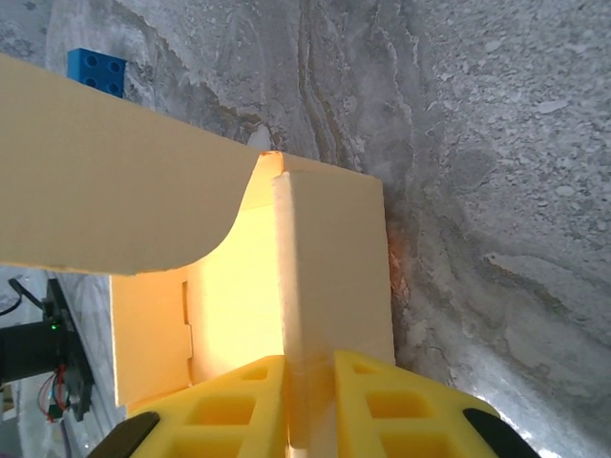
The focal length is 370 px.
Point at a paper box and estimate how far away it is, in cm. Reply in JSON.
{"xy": [326, 238], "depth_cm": 9.5}
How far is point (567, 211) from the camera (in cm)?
8.7
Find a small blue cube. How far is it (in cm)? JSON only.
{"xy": [95, 72], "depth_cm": 28.2}
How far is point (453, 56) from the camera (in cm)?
10.5
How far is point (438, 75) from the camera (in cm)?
10.8
